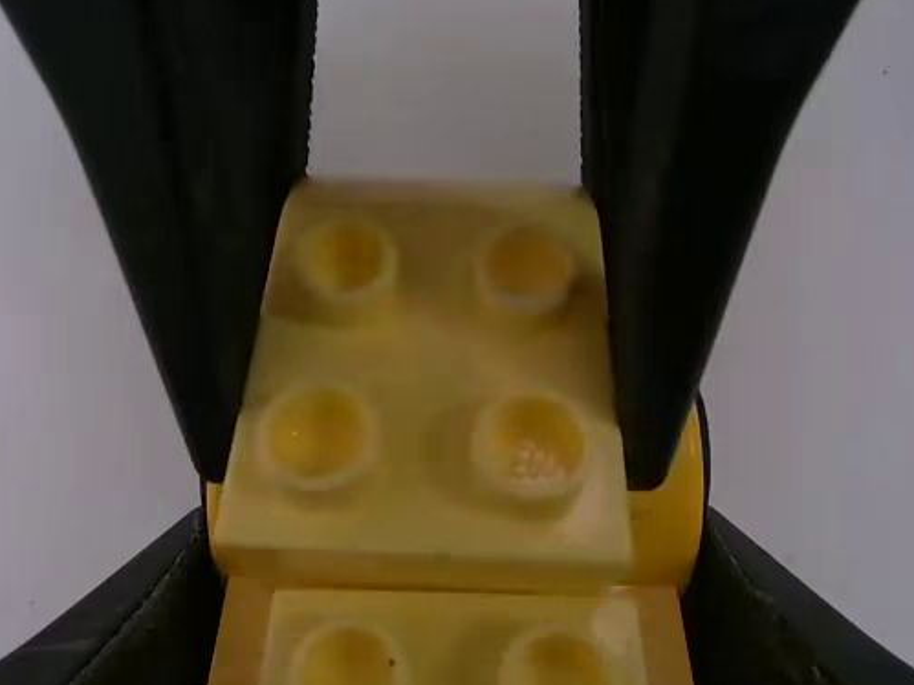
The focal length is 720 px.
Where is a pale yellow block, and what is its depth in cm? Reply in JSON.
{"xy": [354, 656], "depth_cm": 5.8}
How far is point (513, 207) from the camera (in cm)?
7.7
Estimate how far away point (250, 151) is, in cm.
6.7
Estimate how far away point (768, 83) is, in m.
0.048
